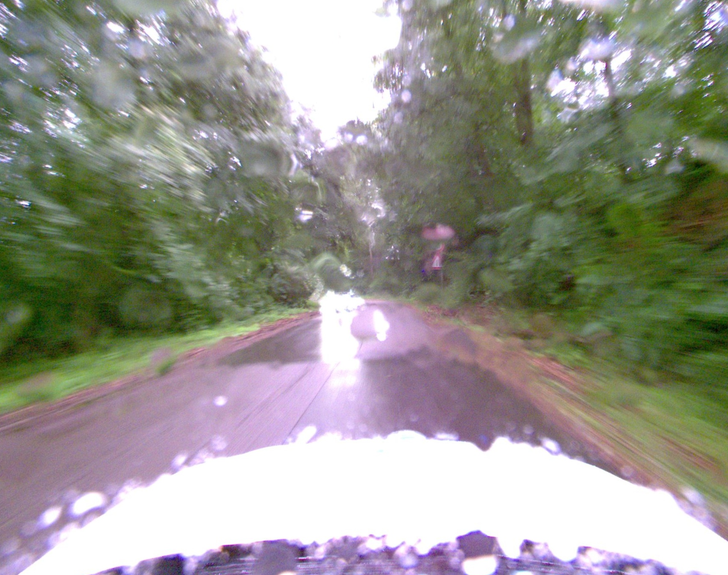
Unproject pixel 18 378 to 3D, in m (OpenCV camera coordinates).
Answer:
(-6.53, 1.70, 8.08)

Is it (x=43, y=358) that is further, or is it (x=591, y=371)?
(x=43, y=358)

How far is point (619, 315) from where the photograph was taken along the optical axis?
8.31m

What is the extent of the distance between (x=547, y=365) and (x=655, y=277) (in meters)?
4.25

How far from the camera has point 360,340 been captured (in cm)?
1162

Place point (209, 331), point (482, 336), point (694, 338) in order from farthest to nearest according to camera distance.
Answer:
1. point (209, 331)
2. point (482, 336)
3. point (694, 338)

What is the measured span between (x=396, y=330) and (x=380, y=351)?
15.2ft

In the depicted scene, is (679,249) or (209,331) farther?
(209,331)

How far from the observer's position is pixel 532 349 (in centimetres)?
1038

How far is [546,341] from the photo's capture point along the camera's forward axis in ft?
34.9

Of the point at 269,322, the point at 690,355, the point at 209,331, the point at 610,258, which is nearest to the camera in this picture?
the point at 690,355

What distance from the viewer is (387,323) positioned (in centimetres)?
1691

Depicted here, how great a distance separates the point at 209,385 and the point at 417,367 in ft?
11.9

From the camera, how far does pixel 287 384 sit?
6.63 meters

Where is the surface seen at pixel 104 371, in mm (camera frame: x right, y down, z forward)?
(-4809, 1550, 7854)

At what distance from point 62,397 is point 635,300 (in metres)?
10.7

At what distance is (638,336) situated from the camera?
870cm

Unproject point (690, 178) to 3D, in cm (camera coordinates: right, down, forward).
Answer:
(1018, -336, 1228)

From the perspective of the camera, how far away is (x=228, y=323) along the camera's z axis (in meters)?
16.8

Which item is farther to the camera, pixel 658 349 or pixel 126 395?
pixel 658 349

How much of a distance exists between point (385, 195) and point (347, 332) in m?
5.52

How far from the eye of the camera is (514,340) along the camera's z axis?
11.2 m

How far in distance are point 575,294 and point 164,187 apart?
11.8 metres
